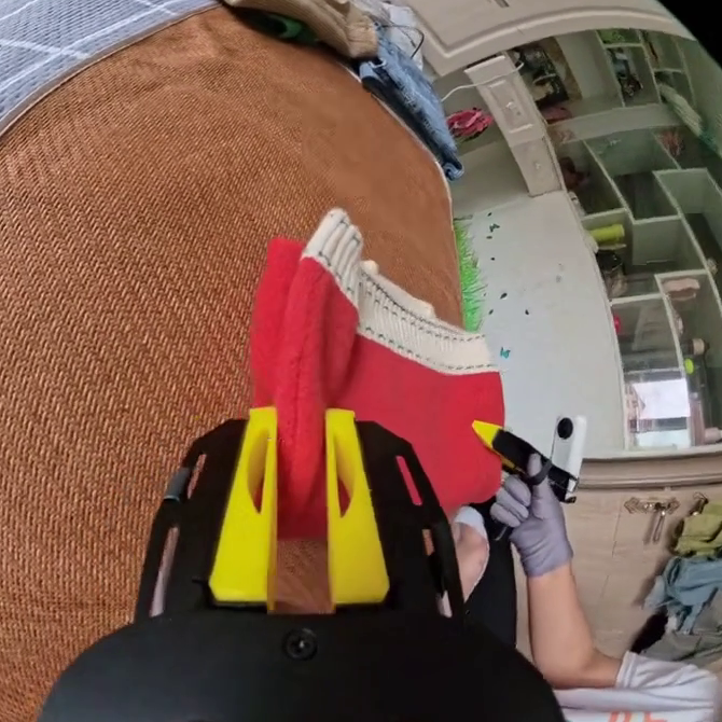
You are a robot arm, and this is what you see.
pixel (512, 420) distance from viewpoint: 7.9 ft.
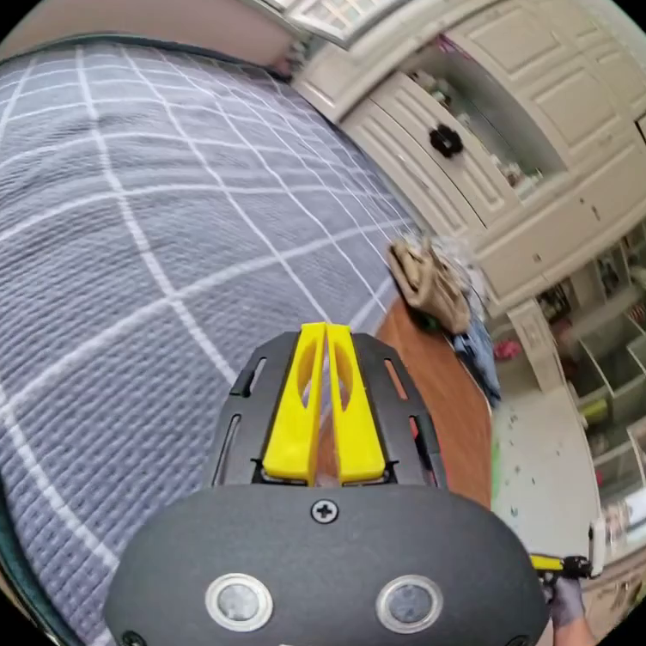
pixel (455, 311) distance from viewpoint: 4.0 ft.
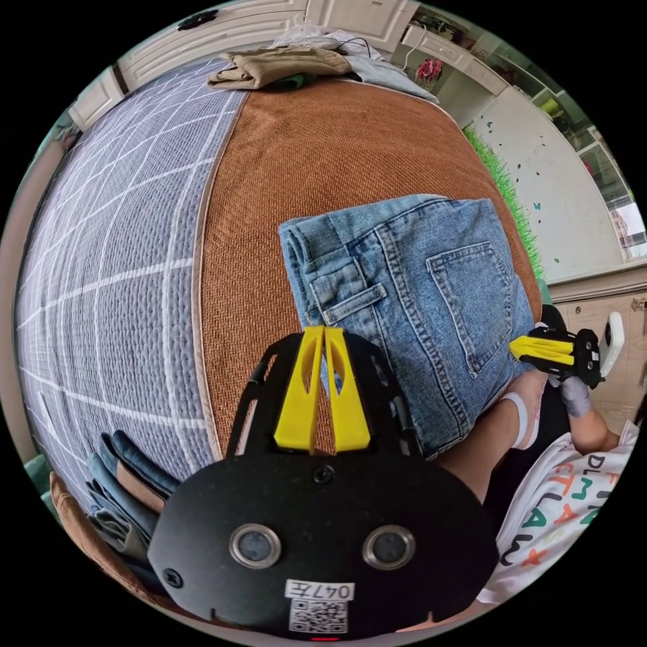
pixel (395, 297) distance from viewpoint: 1.1 ft.
